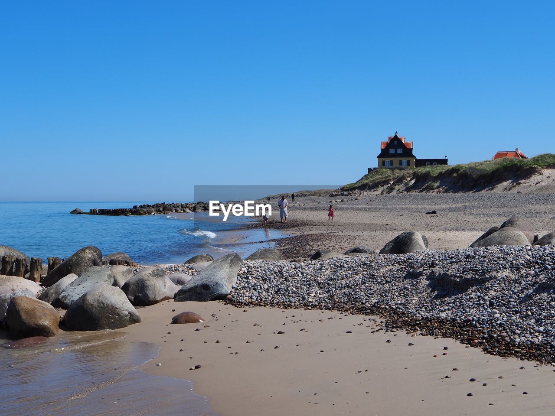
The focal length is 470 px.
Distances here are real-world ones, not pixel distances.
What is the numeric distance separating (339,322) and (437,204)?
31453mm

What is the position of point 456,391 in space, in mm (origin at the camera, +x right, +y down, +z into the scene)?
(1766, 1813, 4637)

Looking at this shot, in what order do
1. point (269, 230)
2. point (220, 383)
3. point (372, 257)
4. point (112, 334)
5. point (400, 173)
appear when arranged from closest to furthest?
point (220, 383), point (112, 334), point (372, 257), point (269, 230), point (400, 173)

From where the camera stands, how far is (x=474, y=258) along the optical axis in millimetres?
8703

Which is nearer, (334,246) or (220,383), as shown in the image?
(220,383)

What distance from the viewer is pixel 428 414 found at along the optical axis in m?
4.23

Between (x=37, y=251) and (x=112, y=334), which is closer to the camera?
(x=112, y=334)

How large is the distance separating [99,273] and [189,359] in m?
4.77

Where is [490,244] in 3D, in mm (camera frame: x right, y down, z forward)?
(5166, 879, 11406)

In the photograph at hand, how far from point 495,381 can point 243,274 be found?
6.42m

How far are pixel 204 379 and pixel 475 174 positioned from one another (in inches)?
1903

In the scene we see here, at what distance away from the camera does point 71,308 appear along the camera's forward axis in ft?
26.9

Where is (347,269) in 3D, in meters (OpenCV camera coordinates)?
(1.53, 1.34, 10.20)

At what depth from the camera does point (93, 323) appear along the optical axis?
7.96 m

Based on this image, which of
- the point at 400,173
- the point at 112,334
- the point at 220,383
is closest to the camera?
the point at 220,383

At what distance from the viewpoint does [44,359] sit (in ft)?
21.5

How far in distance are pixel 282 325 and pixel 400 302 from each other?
209 centimetres

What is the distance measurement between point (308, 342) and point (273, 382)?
147 cm

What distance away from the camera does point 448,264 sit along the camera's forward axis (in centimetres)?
882

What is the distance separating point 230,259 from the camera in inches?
402

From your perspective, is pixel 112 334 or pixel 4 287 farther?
pixel 4 287

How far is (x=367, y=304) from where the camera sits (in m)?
8.20

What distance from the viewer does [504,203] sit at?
103ft
